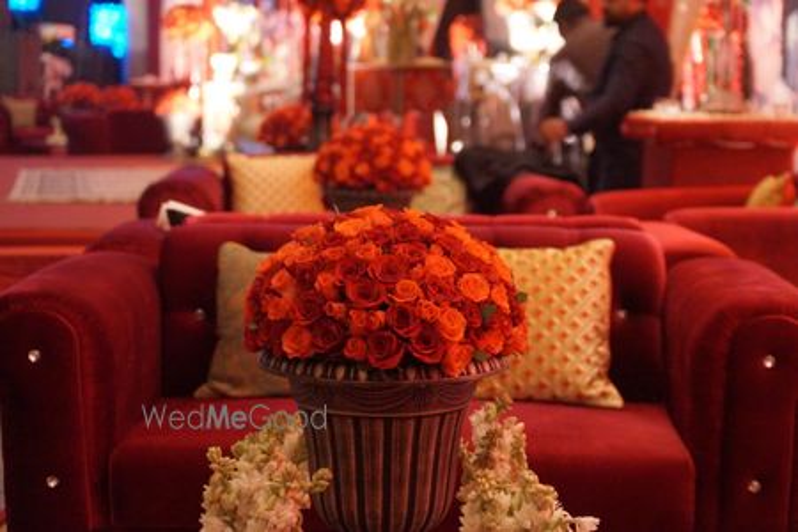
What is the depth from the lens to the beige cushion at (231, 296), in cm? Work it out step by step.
Edges: (236, 242), (241, 397)
Actual span across the line of sight ≈ 37.5 cm
Span in the image = sqrt((241 - 236)^2 + (397 - 242)^2) = 155 px
Focal length ≈ 1400 px
Distance = focal length * actual span / span in the image = 1400 * 37.5 / 155 = 338.7 cm
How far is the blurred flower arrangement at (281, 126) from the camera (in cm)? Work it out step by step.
Edges: (259, 126), (311, 126)
Actual span across the line of sight ≈ 28.5 cm
Span in the image = 311 - 259 = 52 px
Distance = focal length * actual span / span in the image = 1400 * 28.5 / 52 = 767.3 cm
